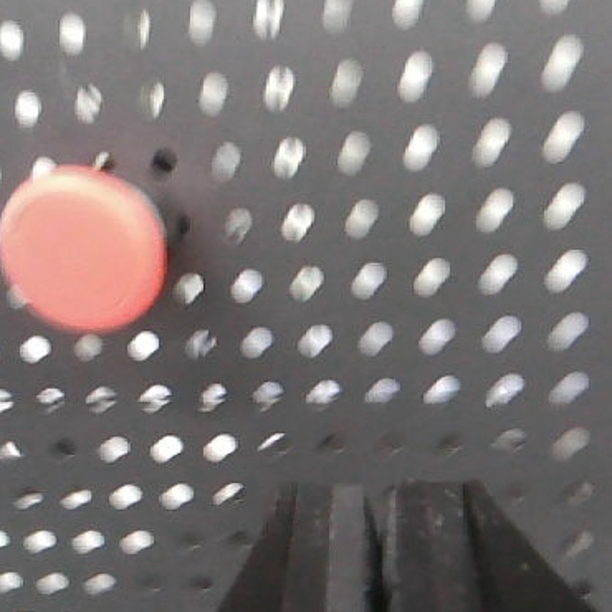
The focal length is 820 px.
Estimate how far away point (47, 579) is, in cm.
26.1
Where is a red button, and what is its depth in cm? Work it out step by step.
Location: (78, 235)
Edge pixels: (56, 325), (107, 174)
Size in pixels = √((107 - 56)² + (325 - 174)²) = 159 px
True size ≈ 3.9 cm
Depth = focal length × true size / size in pixels = 820 × 3.9 / 159 = 20.1 cm
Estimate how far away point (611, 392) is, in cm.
20.5
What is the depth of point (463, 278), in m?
0.200
